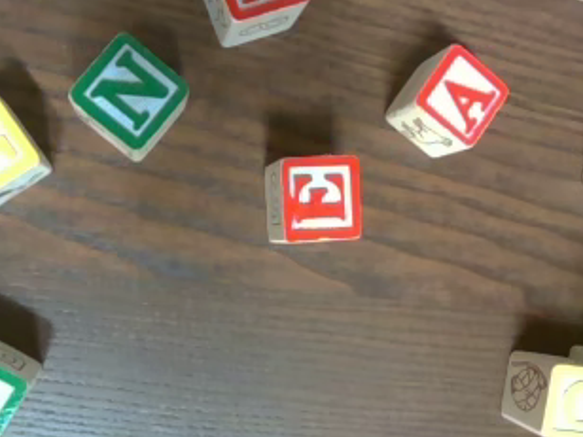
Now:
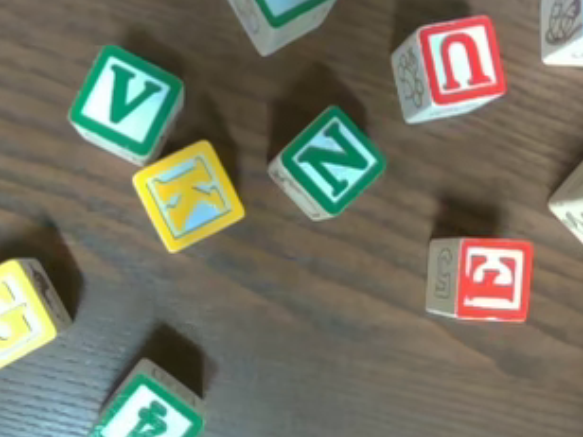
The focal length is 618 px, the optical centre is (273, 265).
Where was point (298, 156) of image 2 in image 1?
[90, 90]
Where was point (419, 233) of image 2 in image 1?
[251, 163]
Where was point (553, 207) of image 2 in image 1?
[390, 119]
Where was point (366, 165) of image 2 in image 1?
[167, 93]
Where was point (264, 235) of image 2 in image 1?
[83, 183]
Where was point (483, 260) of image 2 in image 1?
[308, 179]
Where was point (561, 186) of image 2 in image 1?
[396, 97]
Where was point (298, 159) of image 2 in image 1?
[91, 95]
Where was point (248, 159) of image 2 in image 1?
[56, 104]
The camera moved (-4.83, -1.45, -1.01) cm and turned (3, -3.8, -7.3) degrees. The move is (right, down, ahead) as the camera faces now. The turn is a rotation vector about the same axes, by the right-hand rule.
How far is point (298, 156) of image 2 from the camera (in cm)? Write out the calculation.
Match in image 1: (90, 90)
Lens distortion: small
With the camera's turn undone = (90, 90) rotated by (-3, 3.8, 7.3) degrees = (157, 108)
Disparity in x = 157 − 298 = -141 px
Pixels from centre = 157 − 273 = -116 px
Depth = (focal length × move right − pixels from centre × move ahead) / disparity = (618 × (-4.83) − (-116) × (-1.01)) / (-141) = (-2984.94 − 117.16) / (-141) = -3102.1 / (-141) = 22.0 cm
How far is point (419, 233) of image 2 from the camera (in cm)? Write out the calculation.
Match in image 1: (251, 163)
Lens distortion: small
With the camera's turn undone = (251, 163) rotated by (-3, 3.8, 7.3) degrees = (303, 197)
Disparity in x = 303 − 419 = -116 px
Pixels from centre = 303 − 273 = 30 px
Depth = (focal length × move right − pixels from centre × move ahead) / disparity = (618 × (-4.83) − 30 × (-1.01)) / (-116) = (-2984.94 − (-30.3)) / (-116) = -2954.64 / (-116) = 25.5 cm
